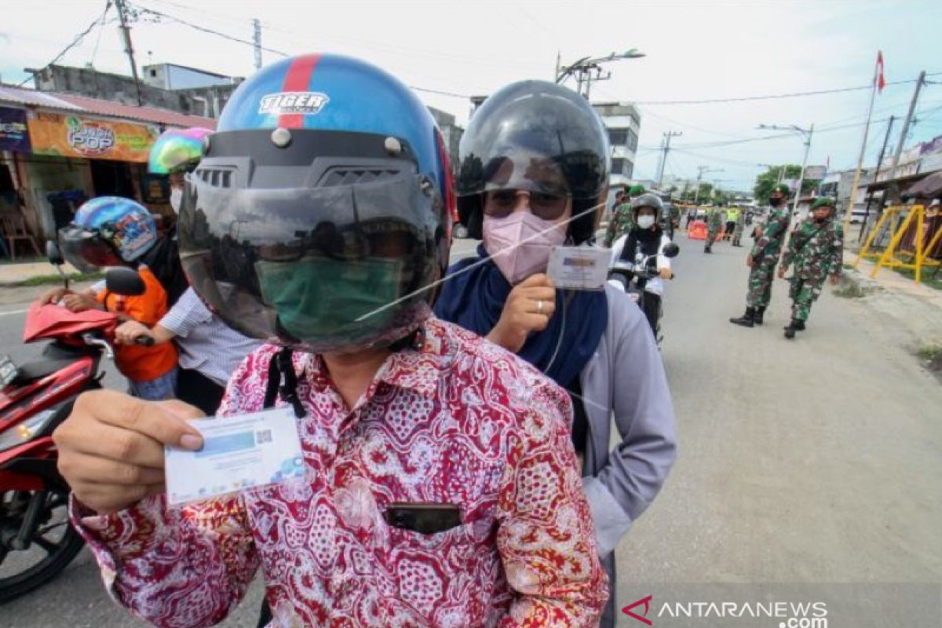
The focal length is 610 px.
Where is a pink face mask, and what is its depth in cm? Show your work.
Pixel: (524, 251)
Opposite edges: (484, 246), (565, 239)
Size in pixels = √((565 − 484)² + (246 − 239)²) = 81 px
Physical size ≈ 11.9 cm
Depth = focal length × physical size / size in pixels = 610 × 11.9 / 81 = 89.6 cm
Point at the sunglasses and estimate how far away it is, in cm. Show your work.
Pixel: (535, 203)
Opposite edges: (484, 202), (566, 206)
Size in pixels = √((566 − 484)² + (206 − 202)²) = 82 px
Physical size ≈ 12.3 cm
Depth = focal length × physical size / size in pixels = 610 × 12.3 / 82 = 91.5 cm
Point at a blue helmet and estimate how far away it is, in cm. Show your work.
Pixel: (320, 207)
Opposite edges: (303, 345), (337, 57)
Size in pixels = √((337 − 303)² + (345 − 57)²) = 290 px
Physical size ≈ 25.9 cm
Depth = focal length × physical size / size in pixels = 610 × 25.9 / 290 = 54.5 cm
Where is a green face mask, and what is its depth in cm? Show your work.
Pixel: (330, 297)
Opposite edges: (263, 293), (395, 300)
Size in pixels = √((395 − 263)² + (300 − 293)²) = 132 px
Physical size ≈ 11.5 cm
Depth = focal length × physical size / size in pixels = 610 × 11.5 / 132 = 53.1 cm
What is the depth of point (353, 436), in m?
0.58
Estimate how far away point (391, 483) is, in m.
0.56
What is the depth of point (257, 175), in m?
0.53
